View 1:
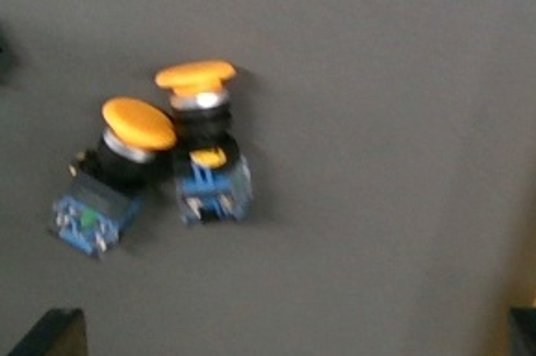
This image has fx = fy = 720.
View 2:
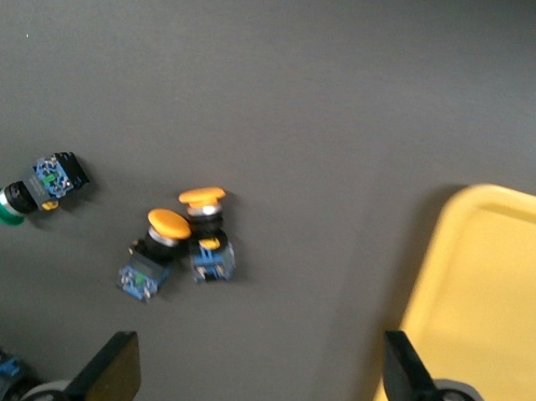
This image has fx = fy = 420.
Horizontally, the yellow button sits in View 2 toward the left.
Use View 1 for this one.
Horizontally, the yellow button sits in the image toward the left.
